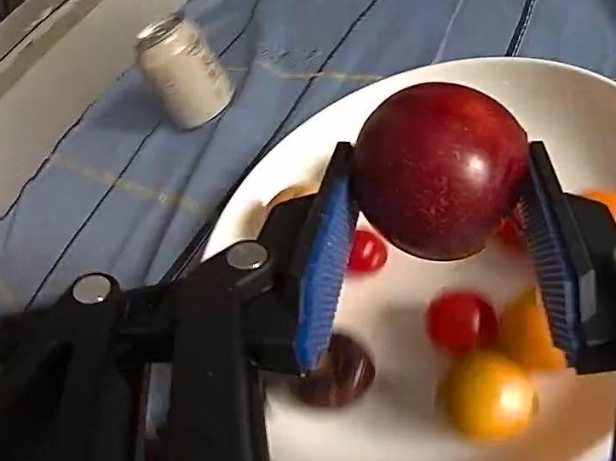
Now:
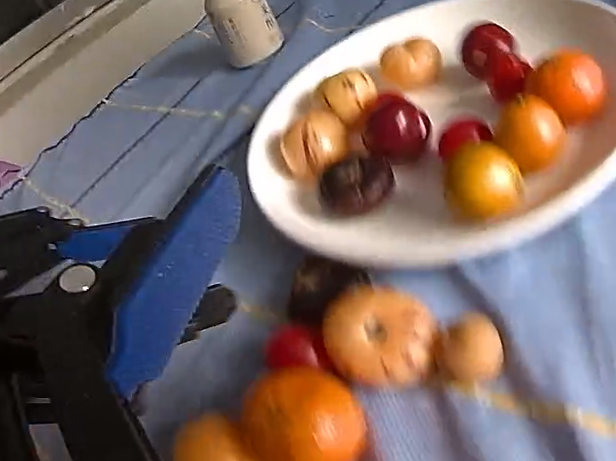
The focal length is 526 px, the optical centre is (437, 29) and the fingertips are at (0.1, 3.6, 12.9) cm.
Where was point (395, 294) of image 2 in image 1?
out of view
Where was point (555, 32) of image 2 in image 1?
[569, 121]
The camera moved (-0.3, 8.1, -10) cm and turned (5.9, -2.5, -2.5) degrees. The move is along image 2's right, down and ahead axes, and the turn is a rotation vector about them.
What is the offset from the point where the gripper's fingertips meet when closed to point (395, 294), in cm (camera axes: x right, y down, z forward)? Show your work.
Same point in image 1: out of view, so can't triangulate
Depth: about 19.8 cm
Right of the camera: about -1.7 cm
Down from the camera: about 11.1 cm
From the fingertips = (right, down, depth) - fingertips = (-1.7, 11.1, 19.8) - (0.1, 3.6, 12.9) = (-1.8, 7.5, 6.9) cm
Between the fingers? no
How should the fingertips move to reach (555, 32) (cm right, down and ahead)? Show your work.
Same point in image 1: (569, 121)
Lens distortion: small
With the camera's turn undone = (569, 121) rotated by (-5.9, 2.5, 2.5) degrees = (592, 186)
Disparity in y = 186 - 32 = 154 px
Pixels from centre = 186 - 29 = 157 px
Depth = (focal length * move down - pixels from centre * move ahead) / disparity = (526 * 8.1 - 157 * (-10)) / 154 = (4260.6 - (-1570)) / 154 = 5830.6 / 154 = 37.9 cm
Right of the camera = (x - centre x) * depth / focal length = (555 - 437) * 37.9 / 526 = 8.5 cm
Down from the camera = (y - centre y) * depth / focal length = (32 - 29) * 37.9 / 526 = 0.2 cm
From the fingertips = (right, down, depth) - fingertips = (8.5, 0.2, 37.9) - (0.1, 3.6, 12.9) = (8.4, -3.4, 25.0) cm
Between the fingers? no
